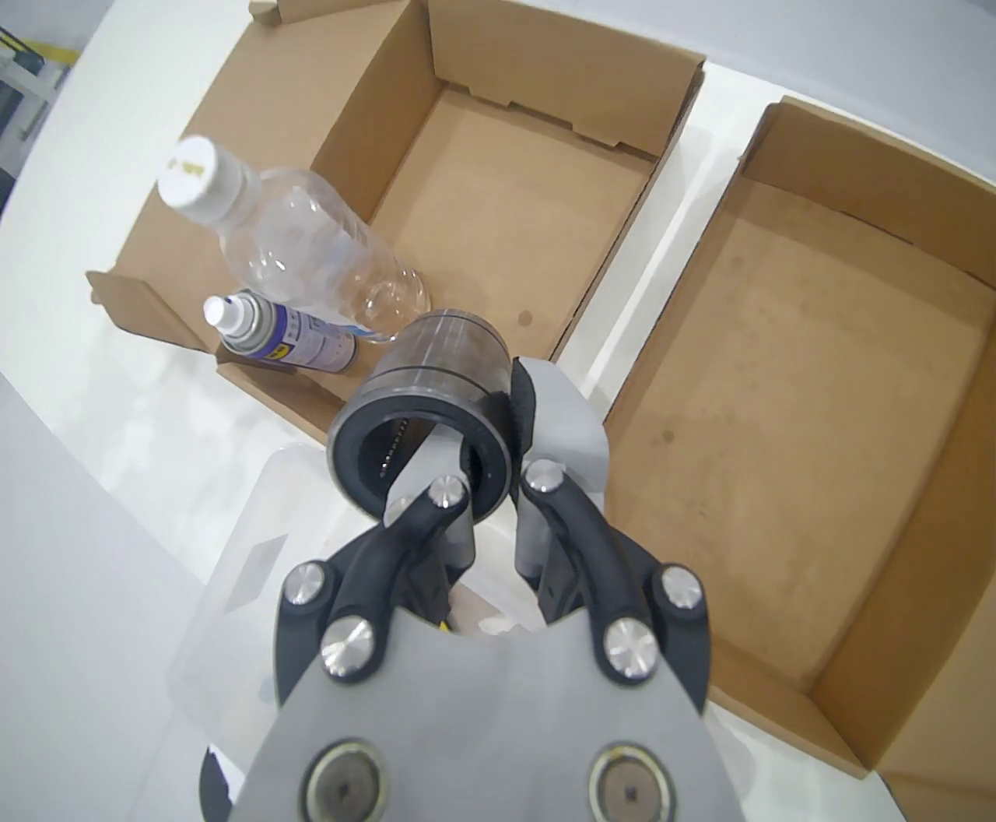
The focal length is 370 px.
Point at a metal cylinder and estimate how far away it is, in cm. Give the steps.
Pixel: (436, 373)
Edge pixels: (339, 412), (514, 417)
Size in the image = √((514 - 339)² + (417 - 412)²) = 175 px
Actual size ≈ 4.9 cm
Distance from the camera = focal length · actual size / size in the image = 370 · 4.9 / 175 = 10.4 cm
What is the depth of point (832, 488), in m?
0.234
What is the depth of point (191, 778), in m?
0.331
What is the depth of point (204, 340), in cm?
27.3
